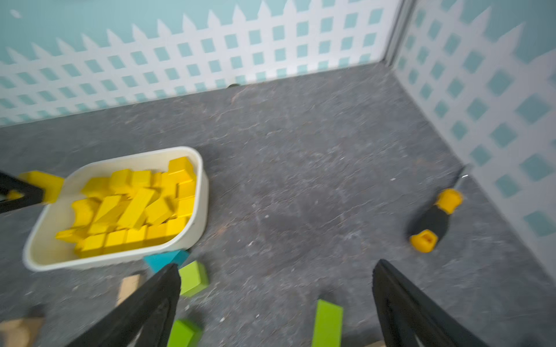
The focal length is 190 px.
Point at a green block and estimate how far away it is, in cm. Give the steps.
Pixel: (327, 334)
Opposite edges: (315, 323), (341, 326)
Apparent size = sqrt((341 - 315)^2 + (326 - 323)^2) = 26 px
Actual size: about 2.9 cm
Depth = focal length * actual size / apparent size = 190 * 2.9 / 26 = 21.2 cm
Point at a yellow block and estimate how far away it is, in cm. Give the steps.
Pixel: (180, 168)
Opposite edges: (178, 158), (183, 181)
Apparent size = sqrt((183 - 178)^2 + (181 - 158)^2) = 24 px
Actual size: about 4.0 cm
Depth = focal length * actual size / apparent size = 190 * 4.0 / 24 = 31.7 cm
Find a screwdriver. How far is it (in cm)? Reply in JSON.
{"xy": [427, 232], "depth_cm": 26.9}
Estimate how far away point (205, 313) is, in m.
0.26
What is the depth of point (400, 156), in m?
0.37
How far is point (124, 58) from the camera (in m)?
0.51
